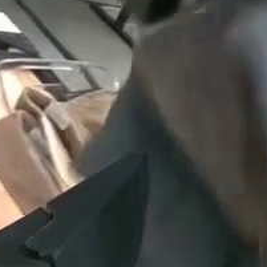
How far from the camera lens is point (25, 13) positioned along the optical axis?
10.063 ft

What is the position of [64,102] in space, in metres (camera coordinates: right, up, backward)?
(-0.089, 0.042, -0.610)

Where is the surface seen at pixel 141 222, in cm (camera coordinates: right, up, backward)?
(0.2, -2.0, -10.2)

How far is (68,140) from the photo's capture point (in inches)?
20.44

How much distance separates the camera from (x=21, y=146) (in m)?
0.493

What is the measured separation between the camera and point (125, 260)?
0.092 meters

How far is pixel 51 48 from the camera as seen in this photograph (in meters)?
2.838

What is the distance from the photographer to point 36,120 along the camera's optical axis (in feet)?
1.636

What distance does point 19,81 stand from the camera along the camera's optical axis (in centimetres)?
70.6

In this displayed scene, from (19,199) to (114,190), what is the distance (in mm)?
454

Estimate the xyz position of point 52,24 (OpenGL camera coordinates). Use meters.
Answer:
(-0.547, 0.764, -3.131)

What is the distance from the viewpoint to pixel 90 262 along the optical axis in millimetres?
75

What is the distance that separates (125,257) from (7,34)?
0.751 m

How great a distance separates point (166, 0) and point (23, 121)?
34.4 centimetres

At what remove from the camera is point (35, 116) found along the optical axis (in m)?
0.501
